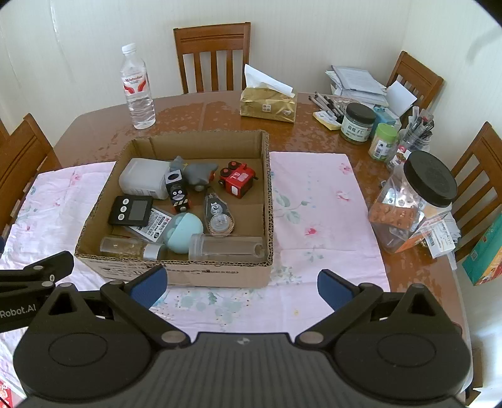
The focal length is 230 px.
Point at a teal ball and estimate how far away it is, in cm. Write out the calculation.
Pixel: (184, 232)
Edges: (173, 251), (194, 214)
Span in the image = √((194 − 173)² + (251 − 214)²) = 43 px
Real span ≈ 5.8 cm
Distance = focal length × real span ÷ span in the image = 230 × 5.8 ÷ 43 = 31.0 cm
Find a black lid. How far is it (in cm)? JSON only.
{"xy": [431, 179], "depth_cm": 22.7}
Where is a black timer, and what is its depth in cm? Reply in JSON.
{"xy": [132, 211], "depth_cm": 32.5}
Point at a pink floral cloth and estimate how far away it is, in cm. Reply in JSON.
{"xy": [314, 201], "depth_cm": 38.1}
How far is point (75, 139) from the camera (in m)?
0.52
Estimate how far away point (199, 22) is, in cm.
86.7
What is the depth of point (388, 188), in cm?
30.1
